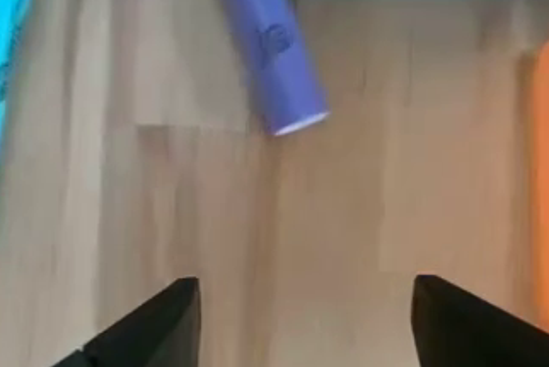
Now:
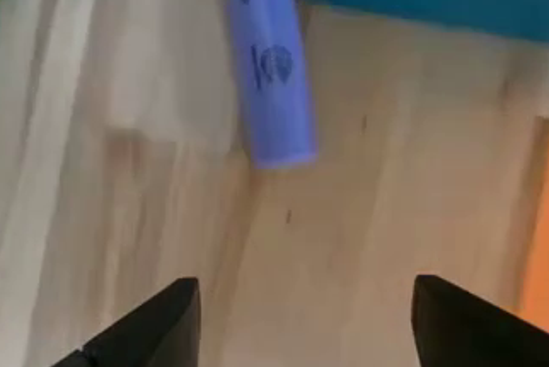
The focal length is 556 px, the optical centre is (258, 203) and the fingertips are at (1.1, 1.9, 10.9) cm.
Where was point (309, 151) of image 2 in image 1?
[320, 111]
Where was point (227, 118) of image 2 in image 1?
[240, 101]
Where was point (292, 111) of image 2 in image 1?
[298, 78]
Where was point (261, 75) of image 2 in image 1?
[266, 53]
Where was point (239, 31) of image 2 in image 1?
[239, 21]
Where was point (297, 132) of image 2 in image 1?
[306, 96]
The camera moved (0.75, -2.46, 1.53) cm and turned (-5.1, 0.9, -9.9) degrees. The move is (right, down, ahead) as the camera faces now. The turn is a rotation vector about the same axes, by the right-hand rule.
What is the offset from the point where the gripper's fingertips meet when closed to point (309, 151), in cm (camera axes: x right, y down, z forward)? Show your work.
Same point in image 1: (320, 111)
Lens distortion: small
Without the rotation = (320, 111) rotated by (5.1, -0.9, 9.9) degrees = (332, 71)
Parallax in y = 71 - 151 = -80 px
Pixels from centre = 71 - 203 = -132 px
Depth = (focal length · move down - pixels from centre · move ahead) / parallax = (556 · (-2.46) - (-132) · 1.53) / (-80) = (-1367.76 - (-201.96)) / (-80) = -1165.8 / (-80) = 14.6 cm
Right of the camera = (x - centre x) · depth / focal length = (309 - 258) · 14.6 / 556 = 1.3 cm
Down from the camera = (y - centre y) · depth / focal length = (151 - 203) · 14.6 / 556 = -1.4 cm
From the fingertips = (right, down, depth) - fingertips = (1.3, -1.4, 14.6) - (1.1, 1.9, 10.9) = (0.2, -3.3, 3.7) cm
Between the fingers? no
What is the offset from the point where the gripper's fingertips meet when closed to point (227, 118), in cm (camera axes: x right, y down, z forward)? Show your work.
Same point in image 1: (240, 101)
Lens distortion: small
Without the rotation = (240, 101) rotated by (5.1, -0.9, 9.9) degrees = (253, 47)
Parallax in y = 47 - 118 = -71 px
Pixels from centre = 47 - 203 = -156 px
Depth = (focal length · move down - pixels from centre · move ahead) / parallax = (556 · (-2.46) - (-156) · 1.53) / (-71) = (-1367.76 - (-238.68)) / (-71) = -1129.08 / (-71) = 15.9 cm
Right of the camera = (x - centre x) · depth / focal length = (227 - 258) · 15.9 / 556 = -0.9 cm
Down from the camera = (y - centre y) · depth / focal length = (118 - 203) · 15.9 / 556 = -2.4 cm
From the fingertips = (right, down, depth) - fingertips = (-0.9, -2.4, 15.9) - (1.1, 1.9, 10.9) = (-2.0, -4.3, 5.0) cm
Between the fingers? no
